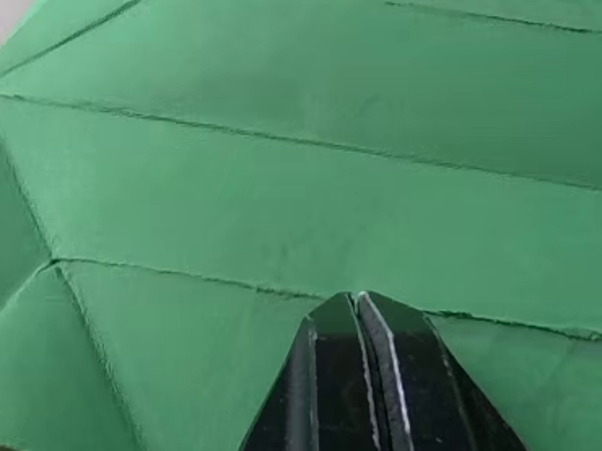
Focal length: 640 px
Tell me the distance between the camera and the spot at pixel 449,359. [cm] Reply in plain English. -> Approximately 7.4 centimetres.
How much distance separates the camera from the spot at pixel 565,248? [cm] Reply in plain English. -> The depth is 11.1 centimetres.
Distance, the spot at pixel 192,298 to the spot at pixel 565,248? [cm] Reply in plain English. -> ~6.5 centimetres
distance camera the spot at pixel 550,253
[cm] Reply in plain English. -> Somewhere near 11.0 centimetres.
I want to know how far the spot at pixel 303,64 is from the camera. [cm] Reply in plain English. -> Roughly 13.9 centimetres from the viewpoint.
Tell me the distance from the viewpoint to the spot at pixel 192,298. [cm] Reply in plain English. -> Roughly 10.6 centimetres from the viewpoint.
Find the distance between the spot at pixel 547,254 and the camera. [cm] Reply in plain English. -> I'd estimate 11.0 centimetres.
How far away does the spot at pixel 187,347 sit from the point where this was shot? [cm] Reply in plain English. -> Roughly 10.0 centimetres from the viewpoint.
